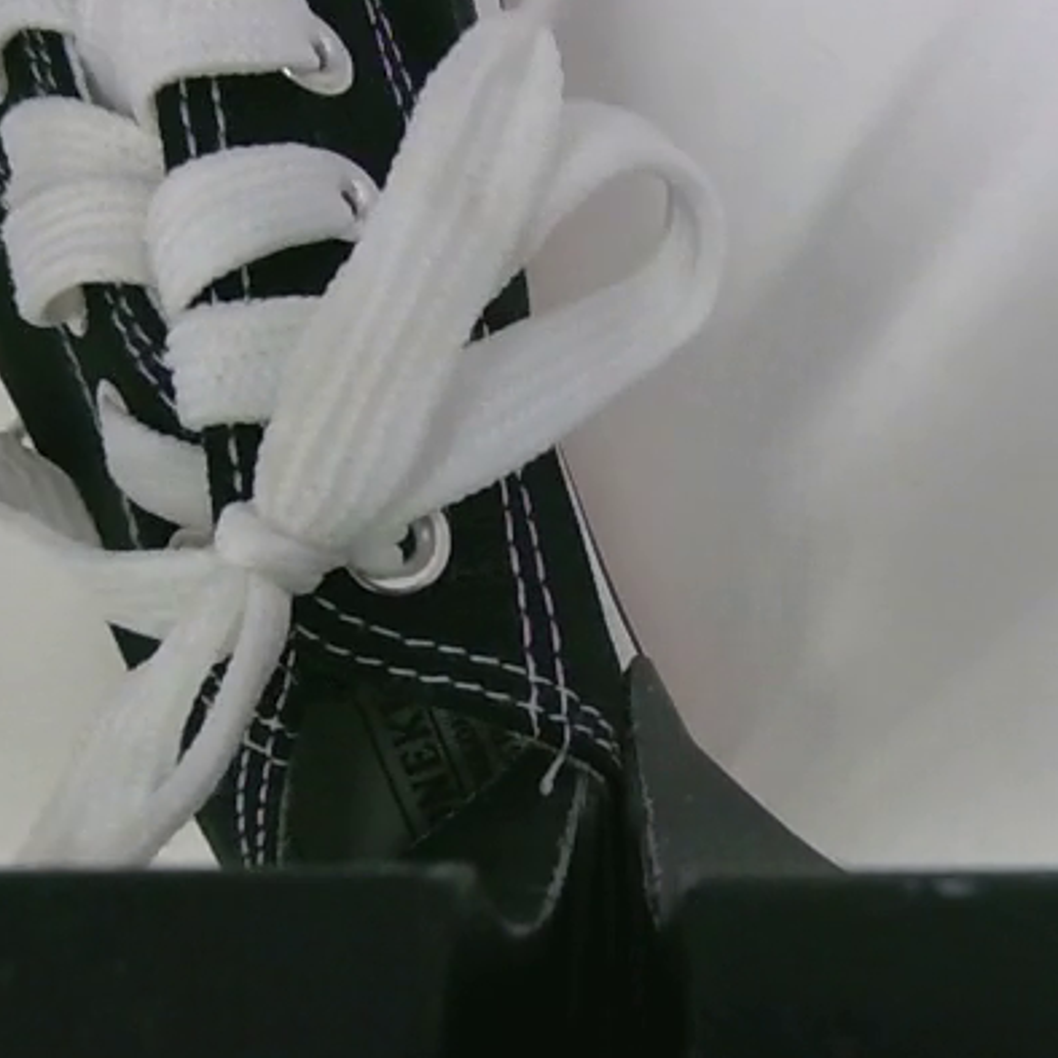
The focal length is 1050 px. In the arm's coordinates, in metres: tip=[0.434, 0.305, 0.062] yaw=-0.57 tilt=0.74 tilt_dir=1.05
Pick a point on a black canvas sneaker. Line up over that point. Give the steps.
Black canvas sneaker: pixel (234, 191)
Spot straight below the gripper: (627, 615)
Error right in the picture ≈ -0.039 m
Error up in the picture ≈ 0.062 m
Picture right, in the arm's axes = (cos(yaw), sin(yaw)) = (cos(-0.57), sin(-0.57)) = (0.842, -0.540)
Picture up, in the arm's axes = (-sin(yaw), cos(yaw)) = (0.540, 0.842)
Move = error right × picture right + error up × picture up = -0.039 × (0.842, -0.540) + 0.062 × (0.540, 0.842) = (0.001, 0.073) m
Target = tip + move = (0.434, 0.305) + (0.001, 0.073) = (0.435, 0.378) m
Length of the move = √(0.001² + 0.073²) = 0.073 m
Lined up to begin with (within 0.02 m)? 0.073 ≥ 0.02, so no
